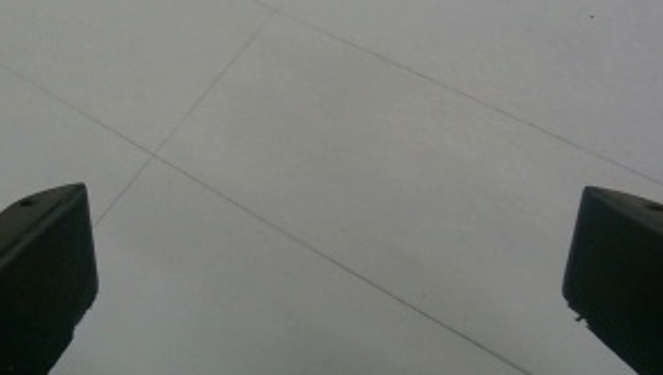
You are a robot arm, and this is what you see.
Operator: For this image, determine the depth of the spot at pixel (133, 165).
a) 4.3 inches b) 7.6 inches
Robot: b
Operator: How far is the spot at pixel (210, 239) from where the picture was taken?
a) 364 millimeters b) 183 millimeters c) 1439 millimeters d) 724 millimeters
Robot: b
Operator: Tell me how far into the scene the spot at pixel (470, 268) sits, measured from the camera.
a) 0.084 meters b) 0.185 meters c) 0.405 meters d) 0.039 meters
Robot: b
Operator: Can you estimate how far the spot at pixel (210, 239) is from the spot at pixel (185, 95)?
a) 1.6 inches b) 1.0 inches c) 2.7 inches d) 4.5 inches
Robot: c
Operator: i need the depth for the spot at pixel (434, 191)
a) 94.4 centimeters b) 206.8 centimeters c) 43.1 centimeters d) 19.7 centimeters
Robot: d
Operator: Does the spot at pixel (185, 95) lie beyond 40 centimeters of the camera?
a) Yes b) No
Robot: b
